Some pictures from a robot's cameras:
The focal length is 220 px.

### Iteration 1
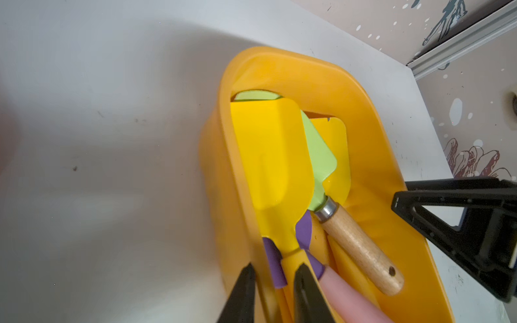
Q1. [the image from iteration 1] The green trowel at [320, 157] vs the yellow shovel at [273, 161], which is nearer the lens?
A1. the yellow shovel

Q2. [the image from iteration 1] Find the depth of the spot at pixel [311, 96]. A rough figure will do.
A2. about 179 mm


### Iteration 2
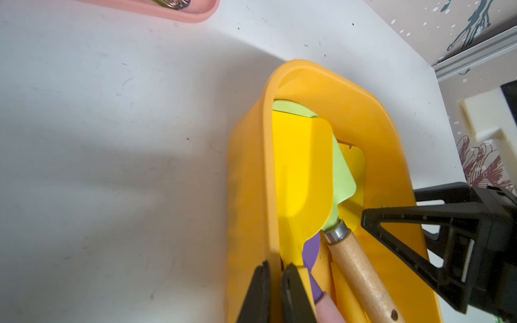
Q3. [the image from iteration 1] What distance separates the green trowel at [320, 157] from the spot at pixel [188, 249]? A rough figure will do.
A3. about 108 mm


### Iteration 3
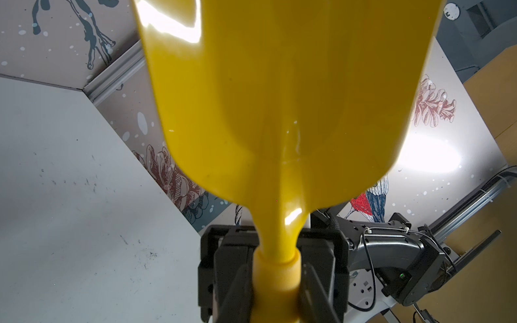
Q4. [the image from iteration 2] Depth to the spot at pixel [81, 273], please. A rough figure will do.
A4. about 113 mm


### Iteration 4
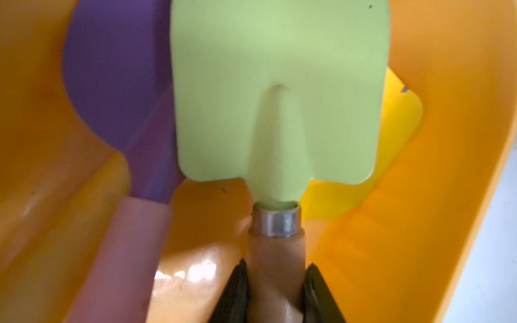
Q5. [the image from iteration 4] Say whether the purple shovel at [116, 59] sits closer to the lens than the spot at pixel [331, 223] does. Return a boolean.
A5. true

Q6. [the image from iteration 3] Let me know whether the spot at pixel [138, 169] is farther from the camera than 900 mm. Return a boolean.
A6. false


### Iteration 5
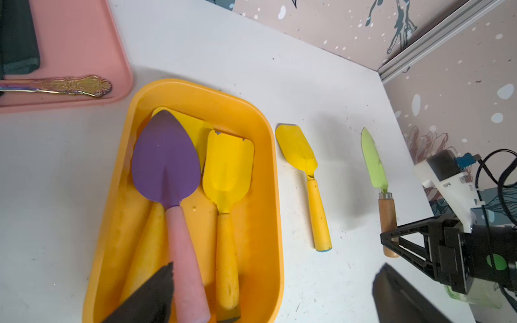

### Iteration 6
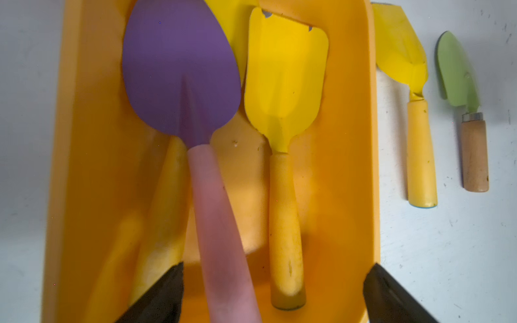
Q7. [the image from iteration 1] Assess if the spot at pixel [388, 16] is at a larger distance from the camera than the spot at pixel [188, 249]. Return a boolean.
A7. true

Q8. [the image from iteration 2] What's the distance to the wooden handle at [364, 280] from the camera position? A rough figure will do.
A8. about 163 mm

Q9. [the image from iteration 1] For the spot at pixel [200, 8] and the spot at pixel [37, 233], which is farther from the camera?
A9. the spot at pixel [200, 8]

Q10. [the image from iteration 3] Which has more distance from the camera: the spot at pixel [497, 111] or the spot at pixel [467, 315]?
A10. the spot at pixel [497, 111]

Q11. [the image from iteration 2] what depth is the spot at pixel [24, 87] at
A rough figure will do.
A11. about 115 mm

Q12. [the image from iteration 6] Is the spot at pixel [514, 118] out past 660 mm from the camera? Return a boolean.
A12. false

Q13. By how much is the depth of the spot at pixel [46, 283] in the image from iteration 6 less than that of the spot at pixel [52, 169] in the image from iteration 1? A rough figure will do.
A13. 27 mm

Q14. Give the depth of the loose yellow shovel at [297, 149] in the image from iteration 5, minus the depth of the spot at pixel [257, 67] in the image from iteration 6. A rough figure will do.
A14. 201 mm

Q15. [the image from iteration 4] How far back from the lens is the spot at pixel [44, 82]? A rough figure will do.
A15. about 80 mm

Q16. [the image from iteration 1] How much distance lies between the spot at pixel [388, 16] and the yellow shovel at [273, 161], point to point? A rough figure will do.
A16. about 476 mm

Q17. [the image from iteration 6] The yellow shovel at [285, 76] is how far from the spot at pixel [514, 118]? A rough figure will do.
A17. about 378 mm

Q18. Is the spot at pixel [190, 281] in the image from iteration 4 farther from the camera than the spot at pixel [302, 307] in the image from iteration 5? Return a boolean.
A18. false

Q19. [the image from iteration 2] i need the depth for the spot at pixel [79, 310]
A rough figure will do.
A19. about 110 mm

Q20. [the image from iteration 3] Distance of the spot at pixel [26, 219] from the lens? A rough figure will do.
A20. about 340 mm

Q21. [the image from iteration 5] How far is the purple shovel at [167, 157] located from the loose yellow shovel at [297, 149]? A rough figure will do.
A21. about 198 mm

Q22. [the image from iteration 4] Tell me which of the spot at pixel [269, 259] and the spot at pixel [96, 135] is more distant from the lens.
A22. the spot at pixel [96, 135]

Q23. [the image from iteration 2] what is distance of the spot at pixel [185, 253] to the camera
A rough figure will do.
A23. about 138 mm

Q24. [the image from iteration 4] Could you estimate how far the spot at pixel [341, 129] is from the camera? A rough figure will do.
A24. about 72 mm

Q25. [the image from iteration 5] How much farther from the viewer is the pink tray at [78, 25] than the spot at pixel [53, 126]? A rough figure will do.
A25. about 40 mm

